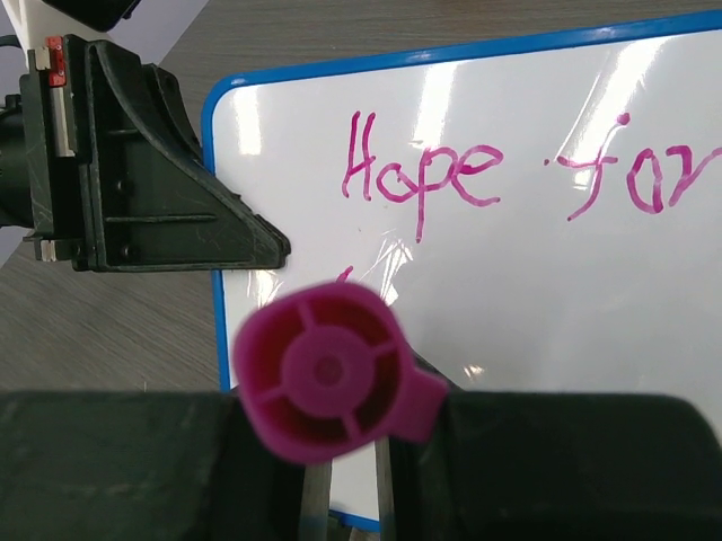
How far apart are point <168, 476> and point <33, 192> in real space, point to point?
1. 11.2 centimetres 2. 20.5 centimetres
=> 2. 20.5 centimetres
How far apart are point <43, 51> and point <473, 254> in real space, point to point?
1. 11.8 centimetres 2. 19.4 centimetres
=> 2. 19.4 centimetres
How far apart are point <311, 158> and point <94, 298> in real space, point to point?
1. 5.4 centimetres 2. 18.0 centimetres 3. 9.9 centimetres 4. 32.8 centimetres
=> 4. 32.8 centimetres
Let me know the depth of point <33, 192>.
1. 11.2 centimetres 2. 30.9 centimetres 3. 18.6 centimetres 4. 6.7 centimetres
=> 3. 18.6 centimetres
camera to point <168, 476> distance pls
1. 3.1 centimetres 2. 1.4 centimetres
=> 1. 3.1 centimetres
